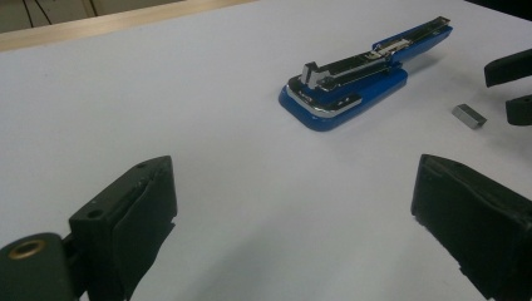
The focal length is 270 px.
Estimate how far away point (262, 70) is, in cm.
27.0
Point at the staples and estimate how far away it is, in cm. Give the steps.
Position in the image: (471, 116)
Edge pixels: (456, 107), (482, 126)
Apparent span = √((482 − 456)² + (126 − 107)²) = 32 px
Actual span ≈ 2.7 cm
Distance = focal length × actual span ÷ apparent span = 270 × 2.7 ÷ 32 = 22.8 cm
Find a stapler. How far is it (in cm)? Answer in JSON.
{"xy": [365, 70], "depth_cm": 23.8}
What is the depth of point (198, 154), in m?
0.191
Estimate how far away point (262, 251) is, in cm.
15.0
